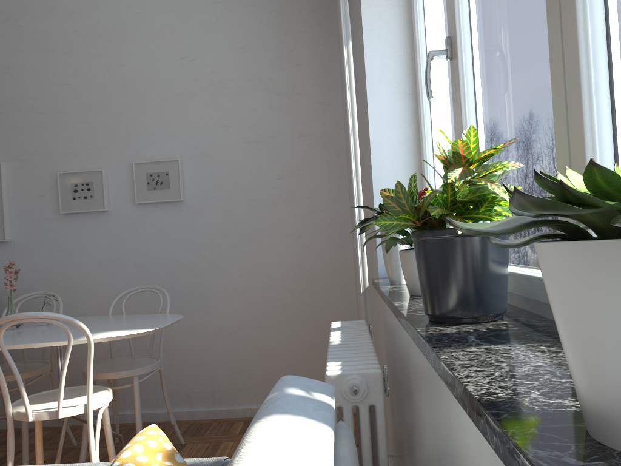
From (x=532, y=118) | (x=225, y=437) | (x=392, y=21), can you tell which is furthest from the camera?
(x=225, y=437)

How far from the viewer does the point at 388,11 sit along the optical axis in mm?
2383

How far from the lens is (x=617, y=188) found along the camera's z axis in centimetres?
39

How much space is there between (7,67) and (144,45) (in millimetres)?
944

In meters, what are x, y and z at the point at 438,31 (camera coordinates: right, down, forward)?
(0.48, -0.79, 2.02)

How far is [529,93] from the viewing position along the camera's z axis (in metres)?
1.13

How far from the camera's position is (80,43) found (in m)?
3.58

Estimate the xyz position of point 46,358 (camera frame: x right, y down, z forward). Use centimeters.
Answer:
(-177, 78, 360)

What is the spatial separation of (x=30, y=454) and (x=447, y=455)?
2966 millimetres

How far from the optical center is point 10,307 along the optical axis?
271 cm

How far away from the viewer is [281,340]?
352 cm

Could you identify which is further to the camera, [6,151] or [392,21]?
[6,151]

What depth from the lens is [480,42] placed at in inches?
58.0

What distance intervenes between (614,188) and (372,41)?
2.16 meters

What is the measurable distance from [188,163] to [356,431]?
198cm

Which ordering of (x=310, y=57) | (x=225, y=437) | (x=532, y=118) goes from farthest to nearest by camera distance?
(x=310, y=57), (x=225, y=437), (x=532, y=118)

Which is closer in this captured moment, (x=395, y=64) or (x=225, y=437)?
(x=395, y=64)

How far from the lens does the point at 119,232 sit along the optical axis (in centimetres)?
357

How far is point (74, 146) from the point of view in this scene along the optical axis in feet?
11.8

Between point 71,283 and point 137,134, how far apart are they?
1087mm

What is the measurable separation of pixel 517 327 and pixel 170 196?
9.51 feet

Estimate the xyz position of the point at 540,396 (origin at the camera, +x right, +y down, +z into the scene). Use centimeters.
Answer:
(24, 16, 55)

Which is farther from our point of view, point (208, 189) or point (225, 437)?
point (208, 189)
